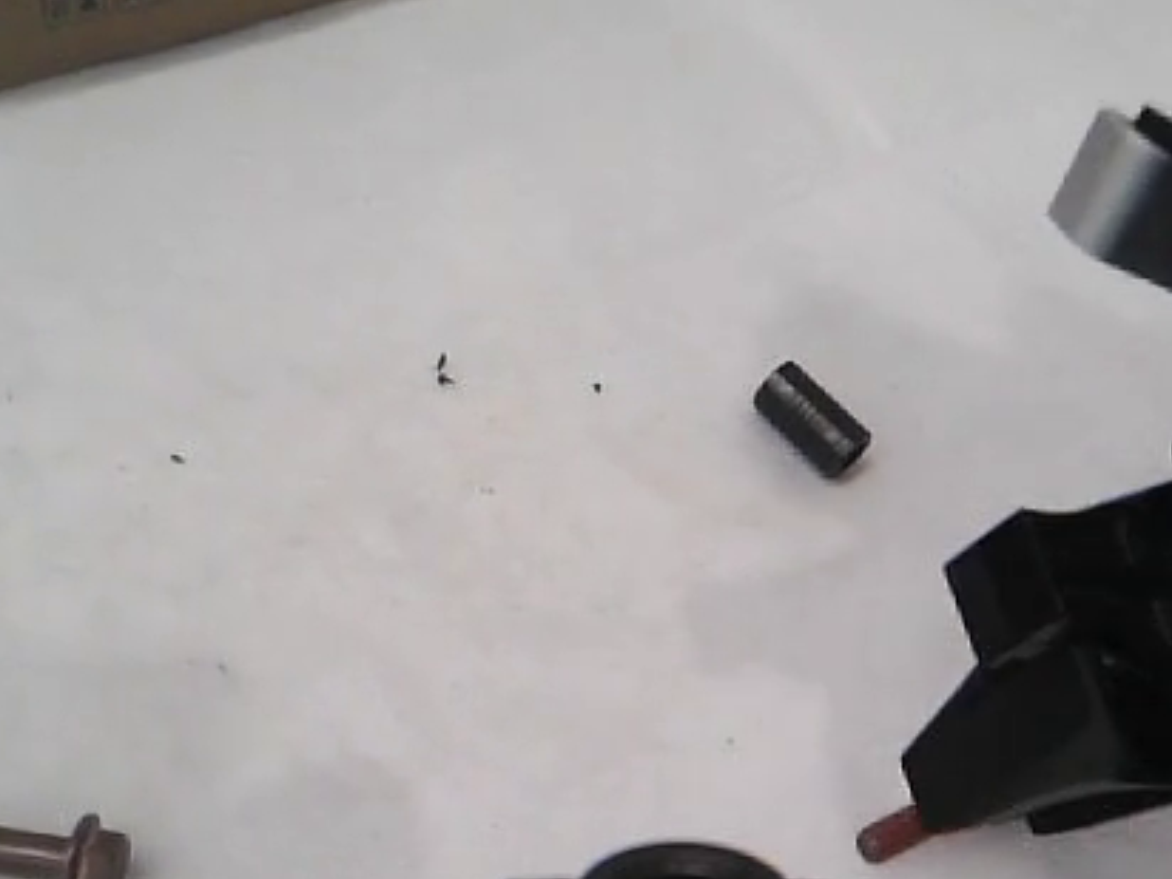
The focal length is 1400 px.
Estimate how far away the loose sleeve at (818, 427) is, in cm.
40.6
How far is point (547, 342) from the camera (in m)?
0.398
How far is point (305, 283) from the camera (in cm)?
38.4
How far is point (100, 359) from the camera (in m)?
0.353
